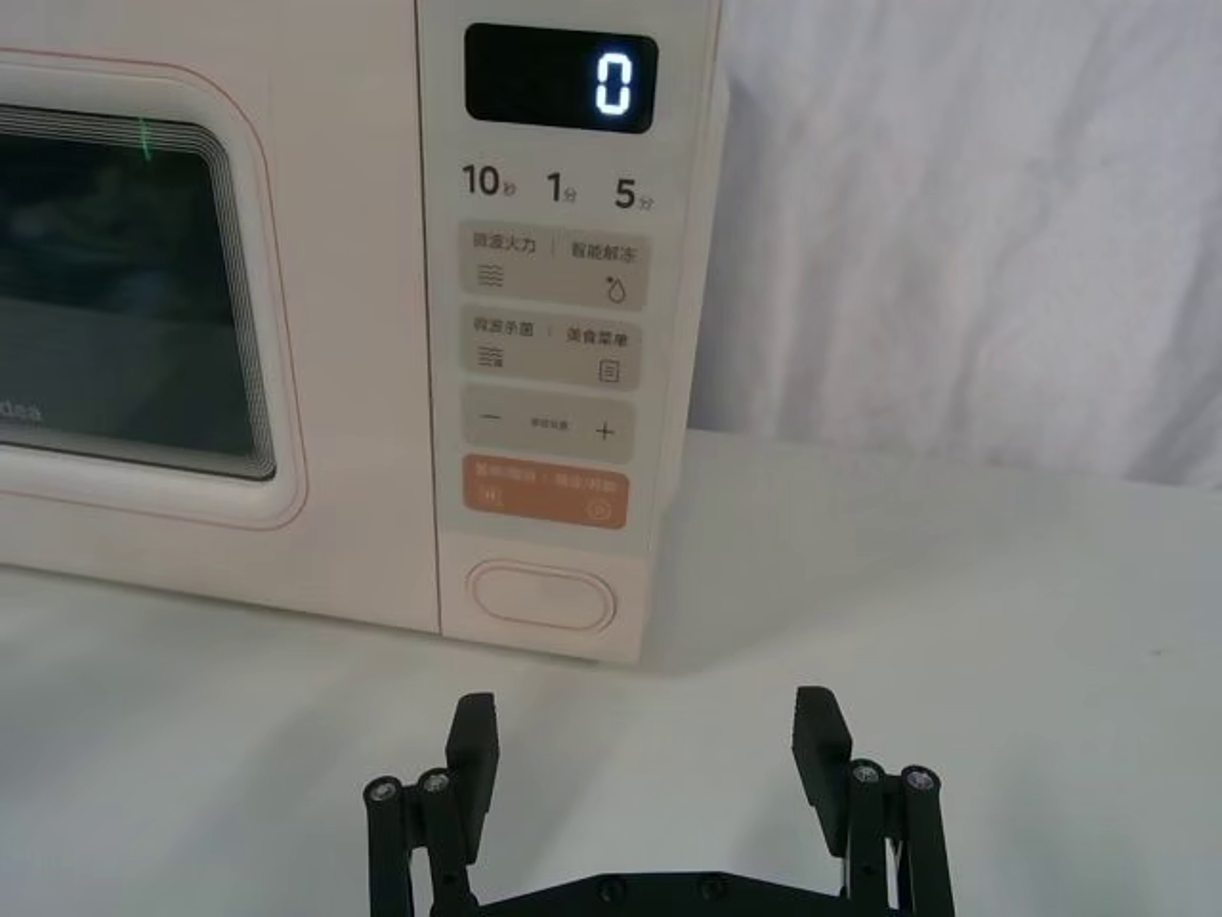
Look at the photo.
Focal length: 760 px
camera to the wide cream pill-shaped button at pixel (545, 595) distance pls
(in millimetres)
282 mm
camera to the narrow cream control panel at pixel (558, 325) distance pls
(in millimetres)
232 mm
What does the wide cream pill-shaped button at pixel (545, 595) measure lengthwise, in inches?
2.2 in
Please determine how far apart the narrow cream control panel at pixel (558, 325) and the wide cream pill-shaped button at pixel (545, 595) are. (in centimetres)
10.5 cm
